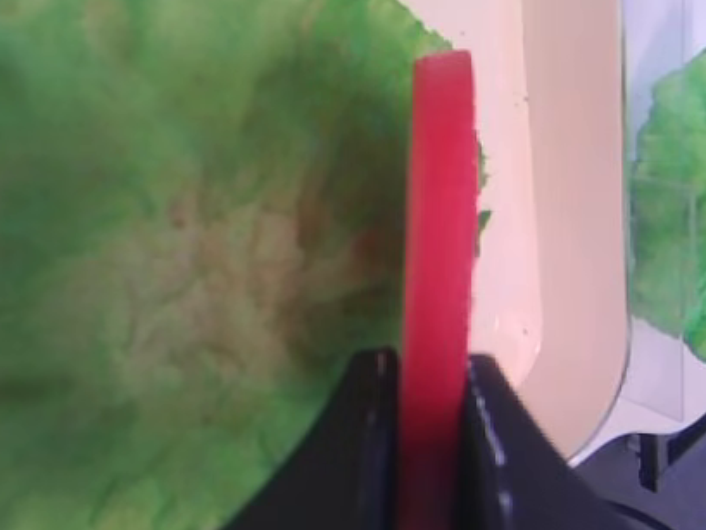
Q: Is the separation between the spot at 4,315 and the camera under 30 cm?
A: yes
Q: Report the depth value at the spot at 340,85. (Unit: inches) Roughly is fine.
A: ~6 in
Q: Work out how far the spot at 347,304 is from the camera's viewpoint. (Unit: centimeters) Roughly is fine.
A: ~17 cm
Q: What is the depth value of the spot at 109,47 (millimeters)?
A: ~128 mm
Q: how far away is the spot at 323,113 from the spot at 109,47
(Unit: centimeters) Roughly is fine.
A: ~4 cm
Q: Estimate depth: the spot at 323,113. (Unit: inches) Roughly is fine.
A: ~6 in
